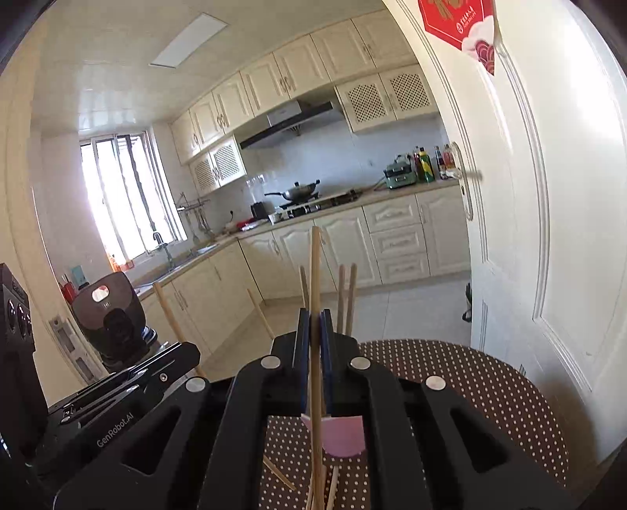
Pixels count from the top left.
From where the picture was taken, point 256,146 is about 2.000 m away.
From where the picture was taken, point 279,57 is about 1.527 m away.
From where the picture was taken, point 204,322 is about 1.672 m away.
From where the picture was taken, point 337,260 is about 1.952 m away.
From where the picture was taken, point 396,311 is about 1.620 m away.
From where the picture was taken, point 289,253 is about 2.074 m away.
